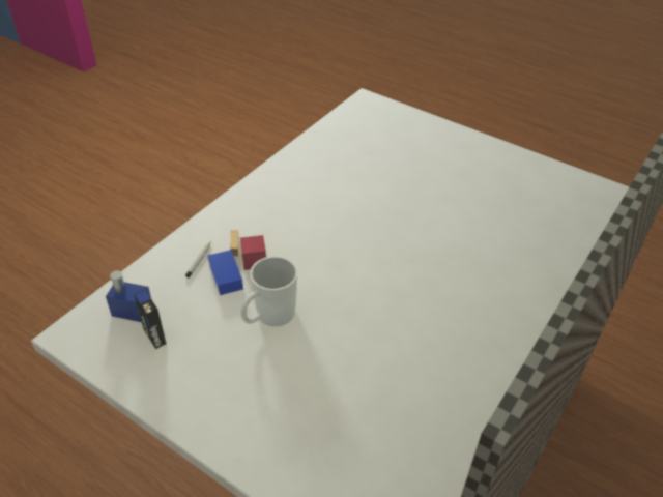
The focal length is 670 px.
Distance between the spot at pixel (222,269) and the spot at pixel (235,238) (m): 0.095
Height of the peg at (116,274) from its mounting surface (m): 0.038
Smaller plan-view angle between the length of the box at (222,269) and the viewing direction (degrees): 22
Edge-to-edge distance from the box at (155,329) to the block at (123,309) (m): 0.013
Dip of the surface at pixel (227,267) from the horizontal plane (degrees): 0
